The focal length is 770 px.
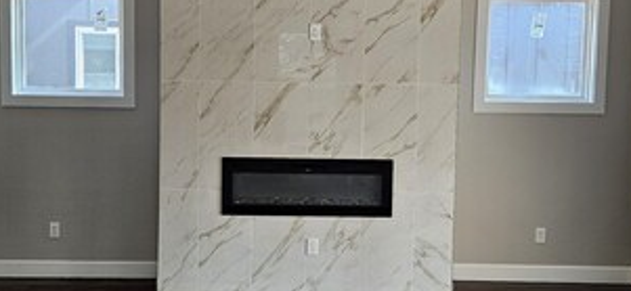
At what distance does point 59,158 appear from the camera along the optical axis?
6.21m

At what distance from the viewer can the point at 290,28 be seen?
5.73 meters

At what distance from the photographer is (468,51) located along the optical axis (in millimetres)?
6360

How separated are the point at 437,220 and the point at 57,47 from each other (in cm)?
332

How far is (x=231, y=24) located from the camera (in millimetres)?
5694

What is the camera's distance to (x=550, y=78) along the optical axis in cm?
646

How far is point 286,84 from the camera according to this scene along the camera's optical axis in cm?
575

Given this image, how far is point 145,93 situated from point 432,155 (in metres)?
2.34

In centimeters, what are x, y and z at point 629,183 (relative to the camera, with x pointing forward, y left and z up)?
(649, -260, -31)

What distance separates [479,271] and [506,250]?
29 centimetres

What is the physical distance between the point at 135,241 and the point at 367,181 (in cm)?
200

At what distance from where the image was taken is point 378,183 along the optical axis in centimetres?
586

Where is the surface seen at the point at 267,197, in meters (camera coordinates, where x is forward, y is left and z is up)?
(5.82, 0.37, -0.40)

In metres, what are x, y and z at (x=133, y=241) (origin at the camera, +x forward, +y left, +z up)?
(6.30, 1.51, -0.79)

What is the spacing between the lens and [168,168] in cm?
573

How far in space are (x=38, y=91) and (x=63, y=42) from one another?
1.45ft

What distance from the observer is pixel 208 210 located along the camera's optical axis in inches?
227

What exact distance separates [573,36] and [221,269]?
3.42 meters
